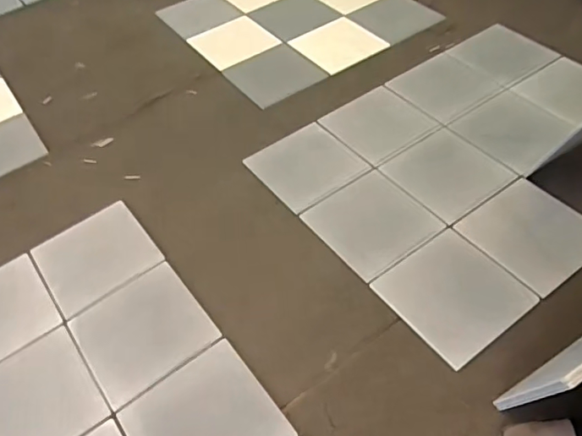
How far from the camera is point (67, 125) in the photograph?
77.08 inches

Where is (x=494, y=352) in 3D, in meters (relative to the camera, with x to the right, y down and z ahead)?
(0.492, 0.326, 1.259)

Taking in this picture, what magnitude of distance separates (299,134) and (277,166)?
0.16 metres

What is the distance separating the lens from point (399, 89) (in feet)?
6.35

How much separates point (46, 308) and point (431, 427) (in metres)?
1.05

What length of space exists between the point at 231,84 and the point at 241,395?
1.29 m

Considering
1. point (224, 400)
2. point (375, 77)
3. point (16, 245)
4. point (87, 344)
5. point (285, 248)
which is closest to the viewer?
point (224, 400)

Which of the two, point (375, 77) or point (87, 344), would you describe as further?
point (375, 77)

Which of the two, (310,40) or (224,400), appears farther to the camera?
(310,40)

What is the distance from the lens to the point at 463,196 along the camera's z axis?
164.7 cm

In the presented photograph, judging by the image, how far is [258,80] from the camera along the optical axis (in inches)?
81.85

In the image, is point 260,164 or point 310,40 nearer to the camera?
point 260,164

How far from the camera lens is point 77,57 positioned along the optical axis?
7.485ft

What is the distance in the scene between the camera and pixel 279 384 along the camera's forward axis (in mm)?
1268

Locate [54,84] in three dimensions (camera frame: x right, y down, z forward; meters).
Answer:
(-0.984, -0.555, 2.169)

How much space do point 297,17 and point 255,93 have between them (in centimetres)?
58.6

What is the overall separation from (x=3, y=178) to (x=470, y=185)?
5.201ft

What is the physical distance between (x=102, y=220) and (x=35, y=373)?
50.9 centimetres

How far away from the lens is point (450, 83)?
1916 mm

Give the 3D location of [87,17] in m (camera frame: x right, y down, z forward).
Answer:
(-0.995, -0.983, 2.550)

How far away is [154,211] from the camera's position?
1.71 m

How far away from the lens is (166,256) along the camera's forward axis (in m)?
1.58

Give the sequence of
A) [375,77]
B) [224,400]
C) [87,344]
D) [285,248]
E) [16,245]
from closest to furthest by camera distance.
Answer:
[224,400]
[87,344]
[285,248]
[16,245]
[375,77]
